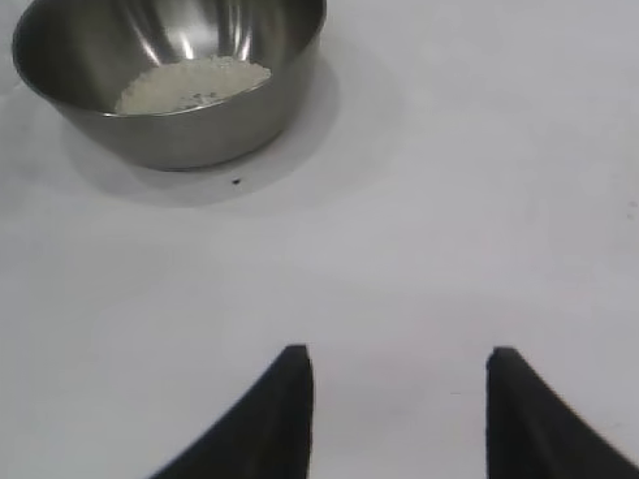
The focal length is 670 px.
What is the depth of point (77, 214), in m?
0.421
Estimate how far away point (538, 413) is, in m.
0.096
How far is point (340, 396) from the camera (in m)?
0.339
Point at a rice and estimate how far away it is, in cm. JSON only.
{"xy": [191, 83], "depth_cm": 50.3}
